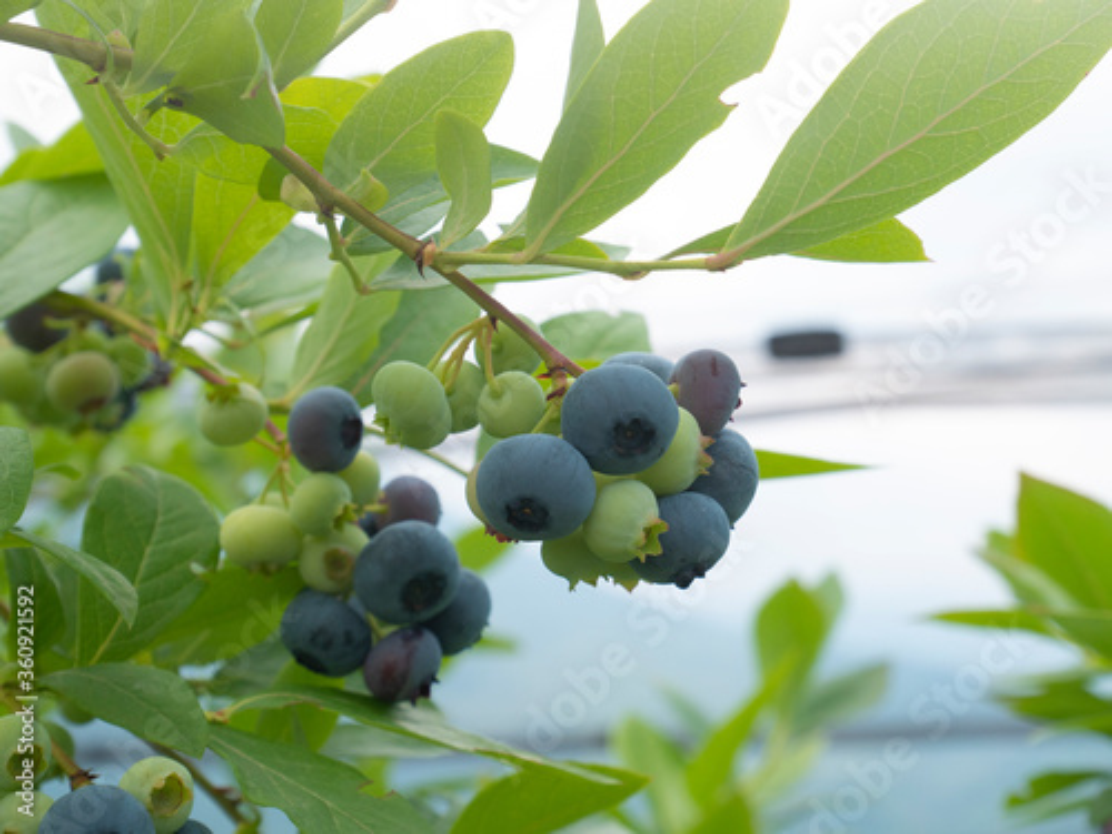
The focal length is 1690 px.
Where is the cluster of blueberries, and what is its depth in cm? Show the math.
Pixel: (361, 559)
Opposite edges: (290, 412), (428, 695)
Size in the image = √((428 - 290)² + (695 - 412)²) = 315 px
Physical size ≈ 4.9 cm
Depth = focal length · physical size / size in the image = 1690 · 4.9 / 315 = 26.3 cm
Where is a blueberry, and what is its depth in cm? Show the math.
Pixel: (534, 488)
Opposite edges: (477, 485), (594, 490)
Size in the image = √((594 - 477)² + (490 - 485)²) = 117 px
Physical size ≈ 1.5 cm
Depth = focal length · physical size / size in the image = 1690 · 1.5 / 117 = 21.7 cm
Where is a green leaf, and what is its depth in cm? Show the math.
Pixel: (143, 557)
Opposite edges: (110, 659), (170, 477)
Size in the image = √((170 - 110)² + (659 - 477)²) = 192 px
Physical size ≈ 3.0 cm
Depth = focal length · physical size / size in the image = 1690 · 3.0 / 192 = 26.4 cm
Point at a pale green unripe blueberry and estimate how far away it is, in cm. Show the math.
Pixel: (679, 459)
Opposite edges: (657, 494), (697, 421)
Size in the image = √((697 - 657)² + (494 - 421)²) = 83 px
Physical size ≈ 1.1 cm
Depth = focal length · physical size / size in the image = 1690 · 1.1 / 83 = 22.4 cm
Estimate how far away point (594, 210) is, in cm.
22.2
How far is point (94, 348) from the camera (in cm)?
32.8
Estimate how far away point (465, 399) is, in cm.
23.6
